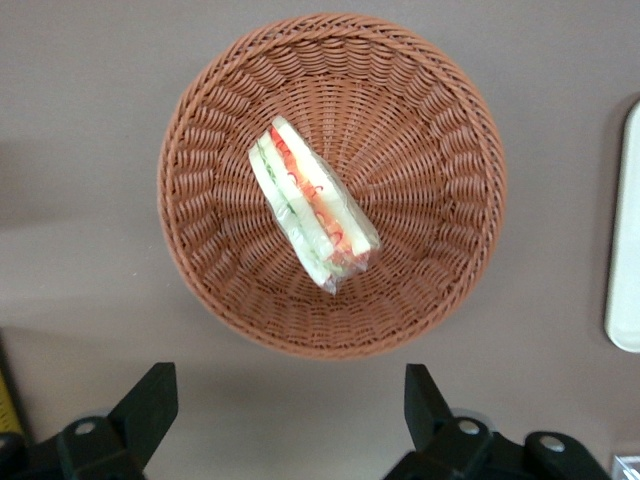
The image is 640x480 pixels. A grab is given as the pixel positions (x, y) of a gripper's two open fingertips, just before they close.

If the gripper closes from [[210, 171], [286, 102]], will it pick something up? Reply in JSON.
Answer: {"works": false, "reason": "slips"}

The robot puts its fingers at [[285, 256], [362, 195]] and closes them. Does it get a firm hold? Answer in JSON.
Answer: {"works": true}

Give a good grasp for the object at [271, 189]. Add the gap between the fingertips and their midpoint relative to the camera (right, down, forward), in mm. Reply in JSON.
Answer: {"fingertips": [[282, 265], [363, 176]], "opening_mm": 90, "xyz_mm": [-1, -16, 283]}

